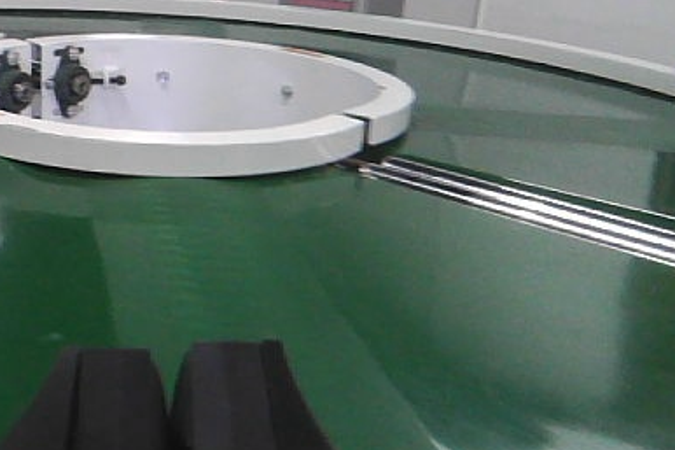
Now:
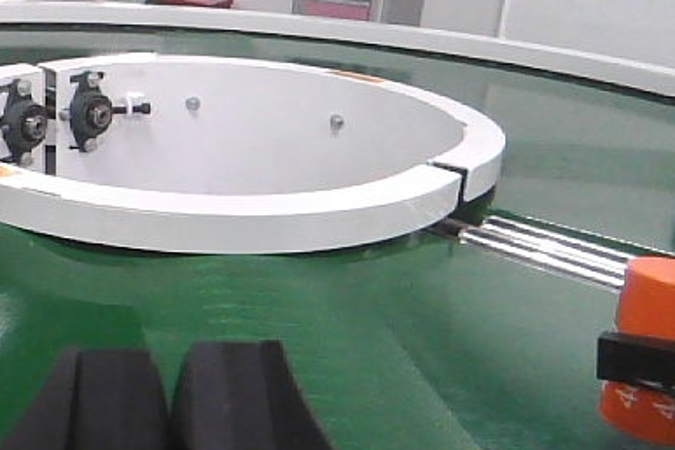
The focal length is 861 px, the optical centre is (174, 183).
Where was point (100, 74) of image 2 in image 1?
[80, 49]
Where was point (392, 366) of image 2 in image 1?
[280, 247]
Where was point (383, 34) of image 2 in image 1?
[346, 21]
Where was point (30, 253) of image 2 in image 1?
[12, 177]
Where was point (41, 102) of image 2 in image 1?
[28, 71]
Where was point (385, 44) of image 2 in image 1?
[346, 30]
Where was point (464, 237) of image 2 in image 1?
[365, 171]
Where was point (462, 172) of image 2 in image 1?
[365, 120]
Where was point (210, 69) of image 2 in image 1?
[179, 46]
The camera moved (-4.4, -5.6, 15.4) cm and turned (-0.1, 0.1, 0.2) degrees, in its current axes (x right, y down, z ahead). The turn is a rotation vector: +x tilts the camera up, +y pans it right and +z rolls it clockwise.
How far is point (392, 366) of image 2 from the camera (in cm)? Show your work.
In image 1: (280, 247)
Lens distortion: small
Corrected for the turn = (280, 247) rotated by (0.1, -0.1, -0.2) degrees = (279, 245)
Parallax in y = 245 - 366 = -121 px
Pixels from centre = 245 - 183 = 62 px
Depth = (focal length · move down - pixels from centre · move ahead) / parallax = (861 · (-5.6) - 62 · 15.4) / (-121) = (-4821.6 - 954.8) / (-121) = -5776.4 / (-121) = 47.7 cm
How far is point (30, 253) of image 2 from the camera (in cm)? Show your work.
In image 1: (12, 177)
Lens distortion: small
Corrected for the turn = (12, 177) rotated by (0.1, -0.1, -0.2) degrees = (10, 176)
Parallax in y = 176 - 253 = -77 px
Pixels from centre = 176 - 183 = -7 px
Depth = (focal length · move down - pixels from centre · move ahead) / parallax = (861 · (-5.6) - (-7) · 15.4) / (-77) = (-4821.6 - (-107.8)) / (-77) = -4713.8 / (-77) = 61.2 cm
